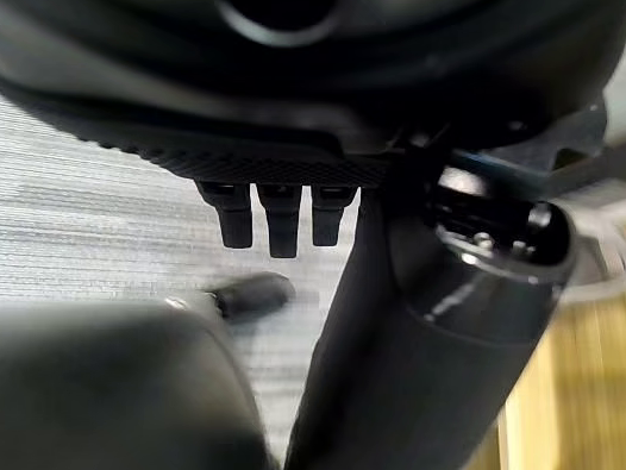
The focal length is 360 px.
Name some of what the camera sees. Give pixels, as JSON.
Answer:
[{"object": "thumbs", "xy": [429, 343]}]

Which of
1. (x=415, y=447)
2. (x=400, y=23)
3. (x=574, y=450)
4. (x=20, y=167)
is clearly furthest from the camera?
(x=20, y=167)

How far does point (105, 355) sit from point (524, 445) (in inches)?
16.55

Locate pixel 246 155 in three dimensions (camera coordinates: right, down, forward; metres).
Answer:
(-0.012, -0.015, 0.069)

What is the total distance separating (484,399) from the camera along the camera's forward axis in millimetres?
61

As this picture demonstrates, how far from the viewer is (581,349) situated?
0.384 meters

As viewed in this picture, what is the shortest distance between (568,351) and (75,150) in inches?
27.79

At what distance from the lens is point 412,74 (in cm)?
5.1

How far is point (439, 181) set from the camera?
6.2 cm

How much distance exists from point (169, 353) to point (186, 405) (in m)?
0.025

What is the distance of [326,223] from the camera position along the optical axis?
0.139 m

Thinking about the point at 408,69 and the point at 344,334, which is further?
the point at 344,334

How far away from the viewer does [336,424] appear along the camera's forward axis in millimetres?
76

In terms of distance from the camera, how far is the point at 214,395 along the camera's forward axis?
4.38 inches

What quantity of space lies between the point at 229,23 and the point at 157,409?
79 millimetres

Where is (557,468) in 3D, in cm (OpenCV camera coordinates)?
(25.4, 24.2, 35.5)

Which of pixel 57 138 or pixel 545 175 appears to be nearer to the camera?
pixel 545 175

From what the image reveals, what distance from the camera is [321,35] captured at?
0.049 meters
